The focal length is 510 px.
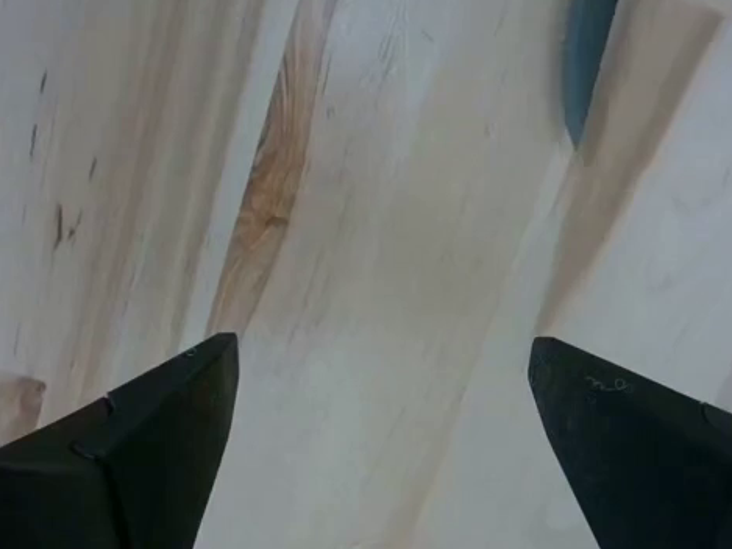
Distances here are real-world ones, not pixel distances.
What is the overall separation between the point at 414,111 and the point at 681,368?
13.1 cm

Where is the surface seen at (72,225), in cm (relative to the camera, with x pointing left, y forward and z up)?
(9.0, 14.9, 1.5)

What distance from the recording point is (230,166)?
0.500ft

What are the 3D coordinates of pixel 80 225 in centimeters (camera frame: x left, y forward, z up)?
(8.8, 15.0, 1.5)

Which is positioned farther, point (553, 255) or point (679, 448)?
point (553, 255)

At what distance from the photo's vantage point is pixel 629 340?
179mm

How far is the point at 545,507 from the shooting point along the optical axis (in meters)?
0.187

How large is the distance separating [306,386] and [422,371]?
3.9cm

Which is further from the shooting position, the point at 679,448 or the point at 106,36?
the point at 106,36

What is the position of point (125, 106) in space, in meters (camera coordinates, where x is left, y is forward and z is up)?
(0.071, 0.146, 0.050)

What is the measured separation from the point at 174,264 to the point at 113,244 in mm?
19

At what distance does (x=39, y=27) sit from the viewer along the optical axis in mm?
139

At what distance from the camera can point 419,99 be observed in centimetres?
15.6

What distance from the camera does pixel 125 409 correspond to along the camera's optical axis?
69 millimetres

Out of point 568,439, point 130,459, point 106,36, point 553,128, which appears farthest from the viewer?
point 553,128

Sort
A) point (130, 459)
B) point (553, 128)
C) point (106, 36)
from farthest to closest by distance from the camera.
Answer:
1. point (553, 128)
2. point (106, 36)
3. point (130, 459)

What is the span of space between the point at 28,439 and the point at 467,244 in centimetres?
13.3

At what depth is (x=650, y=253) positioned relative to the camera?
0.174 metres

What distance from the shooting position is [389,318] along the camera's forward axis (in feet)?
0.548

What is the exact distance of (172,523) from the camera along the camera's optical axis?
7.4cm

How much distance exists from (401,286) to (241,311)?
2.07 inches

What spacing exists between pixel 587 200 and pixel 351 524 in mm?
137

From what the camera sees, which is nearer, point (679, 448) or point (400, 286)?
point (679, 448)
